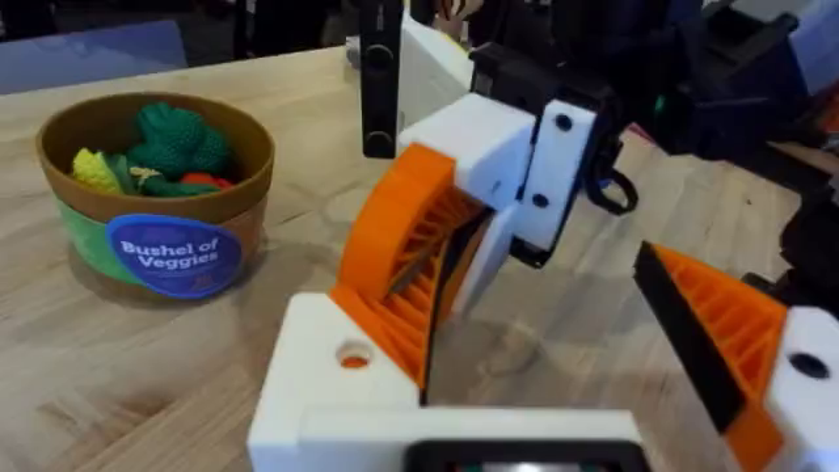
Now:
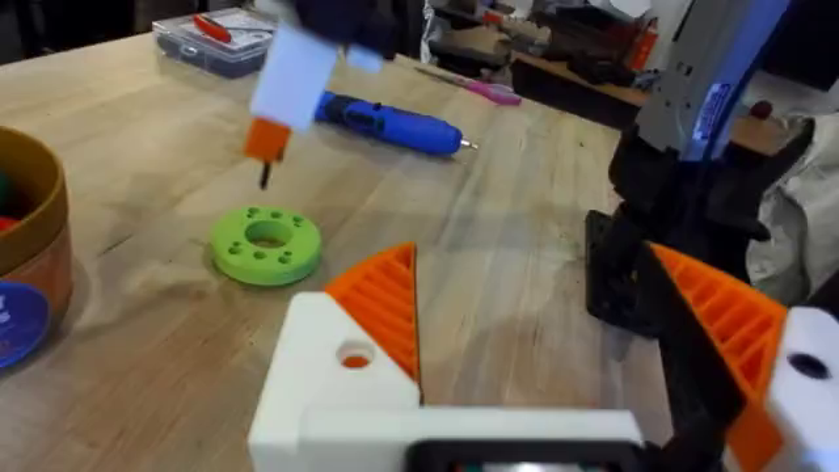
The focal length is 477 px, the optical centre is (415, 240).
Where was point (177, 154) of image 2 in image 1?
[349, 151]
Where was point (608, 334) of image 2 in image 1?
hidden
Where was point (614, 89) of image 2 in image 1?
[800, 150]
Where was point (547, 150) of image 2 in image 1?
[706, 201]
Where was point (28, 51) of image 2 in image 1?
[236, 54]
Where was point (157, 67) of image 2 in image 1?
[343, 75]
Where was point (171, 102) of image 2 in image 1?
[350, 107]
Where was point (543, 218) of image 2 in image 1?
hidden
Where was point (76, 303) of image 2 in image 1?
[257, 259]
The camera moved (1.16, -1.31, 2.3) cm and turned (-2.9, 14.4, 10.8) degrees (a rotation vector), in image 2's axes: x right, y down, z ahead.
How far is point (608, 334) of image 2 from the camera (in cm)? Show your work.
Same point in image 1: hidden, so can't triangulate
Depth ≈ 43.1 cm
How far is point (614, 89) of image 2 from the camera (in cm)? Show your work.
Same point in image 1: (800, 150)
Lens distortion: small
With the camera's turn undone = (800, 150) rotated by (2.9, -14.4, -10.8) degrees = (615, 88)
Parallax in x = 615 - 614 = 1 px, too small to triangulate
Depth ≈ 181.6 cm
